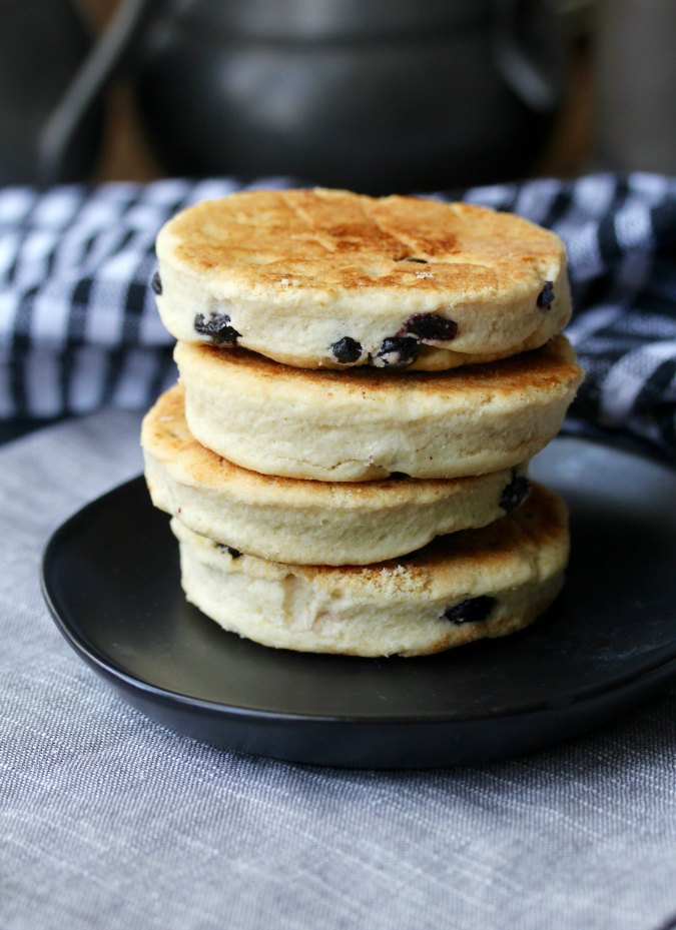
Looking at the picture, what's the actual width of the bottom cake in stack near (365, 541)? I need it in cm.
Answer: approx. 6.9 cm
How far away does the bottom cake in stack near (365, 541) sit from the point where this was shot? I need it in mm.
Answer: approx. 315 mm
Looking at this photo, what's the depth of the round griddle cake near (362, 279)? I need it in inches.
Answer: approx. 12.1 in
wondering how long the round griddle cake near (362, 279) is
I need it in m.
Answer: approx. 0.071 m
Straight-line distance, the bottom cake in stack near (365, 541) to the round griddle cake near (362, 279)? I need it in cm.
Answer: approx. 4.5 cm
